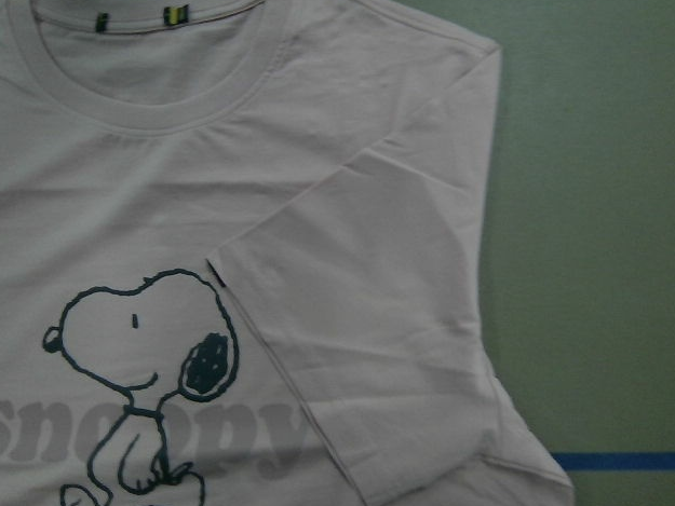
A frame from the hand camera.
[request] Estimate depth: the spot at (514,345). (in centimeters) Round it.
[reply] It's roughly 28 cm from the lens.
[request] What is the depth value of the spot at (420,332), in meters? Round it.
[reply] The spot at (420,332) sits about 0.29 m away.
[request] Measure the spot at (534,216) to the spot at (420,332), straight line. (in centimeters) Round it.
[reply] ~9 cm
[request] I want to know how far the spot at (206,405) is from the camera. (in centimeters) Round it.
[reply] I'd estimate 29 cm.
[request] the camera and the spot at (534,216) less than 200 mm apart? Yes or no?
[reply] no
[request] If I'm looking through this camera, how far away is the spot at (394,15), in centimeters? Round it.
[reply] Depth: 31 cm.
